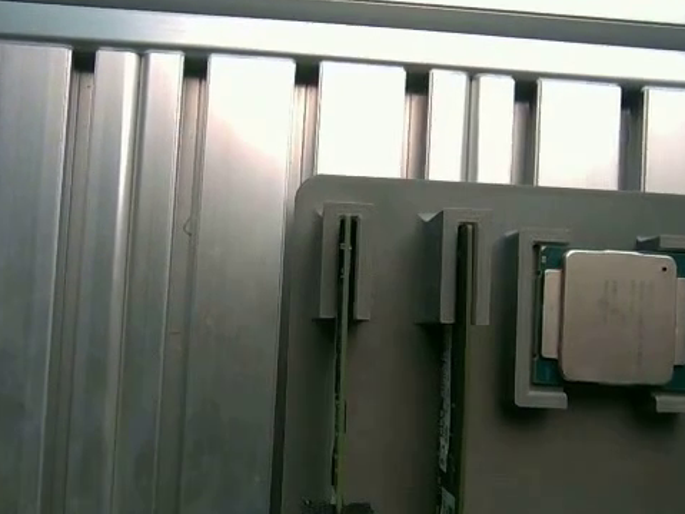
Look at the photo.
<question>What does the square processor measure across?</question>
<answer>3.8 cm</answer>
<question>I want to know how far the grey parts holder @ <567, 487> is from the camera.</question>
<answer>19.1 cm</answer>
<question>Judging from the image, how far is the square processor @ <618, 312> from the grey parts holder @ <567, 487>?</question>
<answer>6.2 cm</answer>
